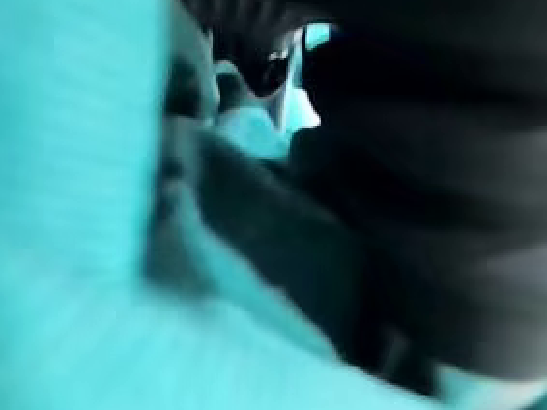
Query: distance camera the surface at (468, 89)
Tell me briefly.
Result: Its depth is about 80 mm.
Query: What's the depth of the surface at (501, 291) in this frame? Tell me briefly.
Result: 76 mm or so.
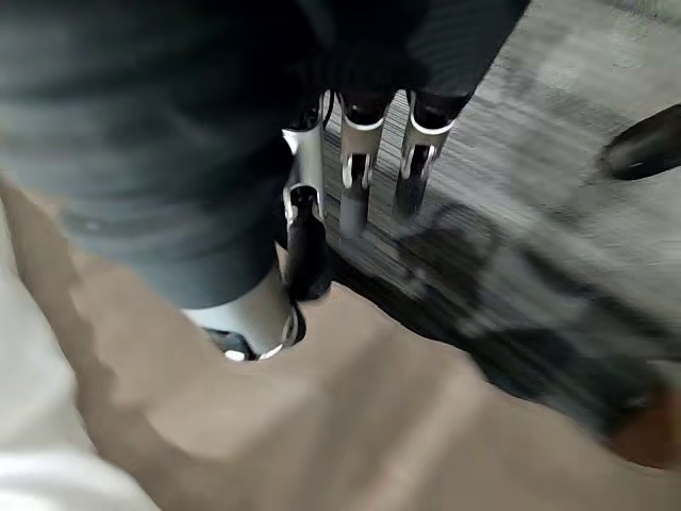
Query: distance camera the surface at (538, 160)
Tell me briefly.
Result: Its depth is about 468 mm.
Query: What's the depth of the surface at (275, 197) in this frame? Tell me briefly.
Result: 68 mm or so.
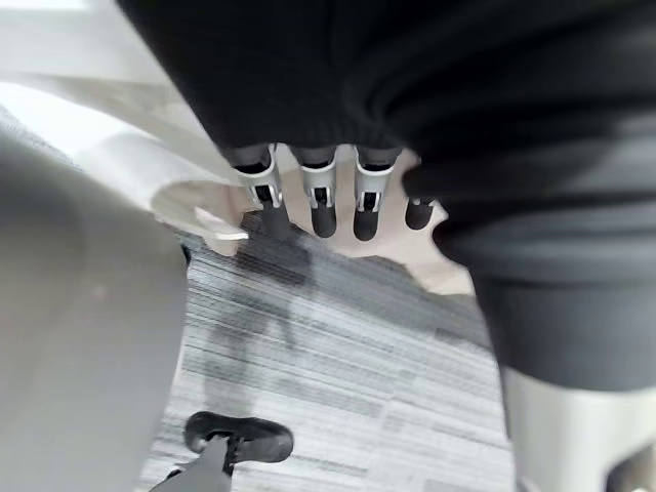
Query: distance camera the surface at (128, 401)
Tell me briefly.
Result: Its depth is about 148 mm.
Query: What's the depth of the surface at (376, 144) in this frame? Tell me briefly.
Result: 84 mm or so.
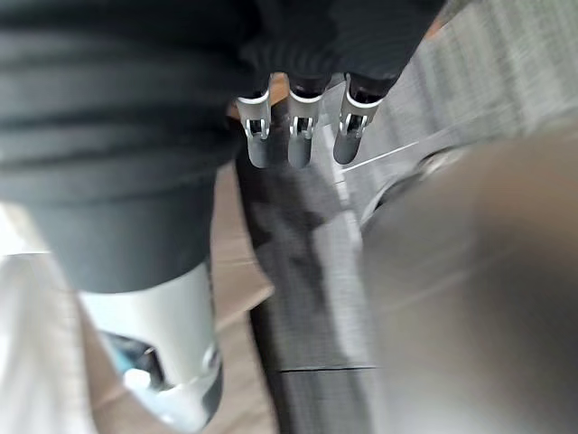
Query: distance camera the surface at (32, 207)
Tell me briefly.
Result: Its depth is about 49 mm.
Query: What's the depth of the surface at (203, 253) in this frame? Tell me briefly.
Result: 68 mm or so.
